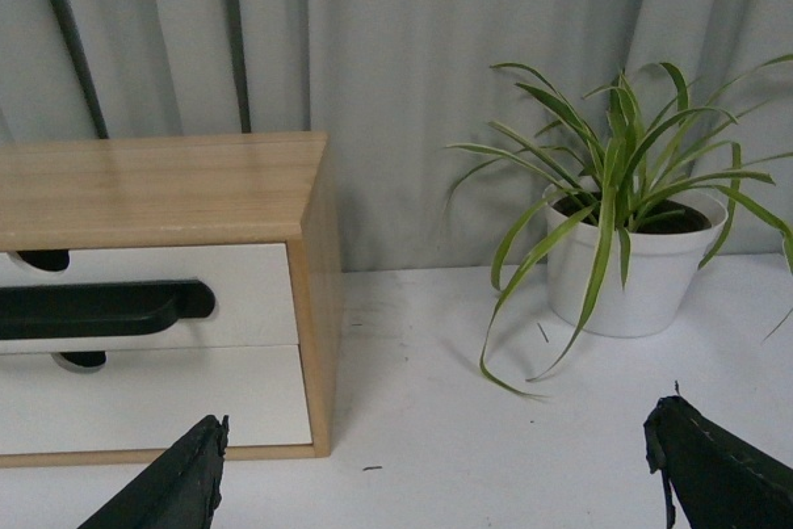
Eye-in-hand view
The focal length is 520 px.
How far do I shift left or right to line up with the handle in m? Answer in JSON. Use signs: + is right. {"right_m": -0.193}
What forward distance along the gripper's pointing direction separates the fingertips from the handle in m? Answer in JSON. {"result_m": 0.212}
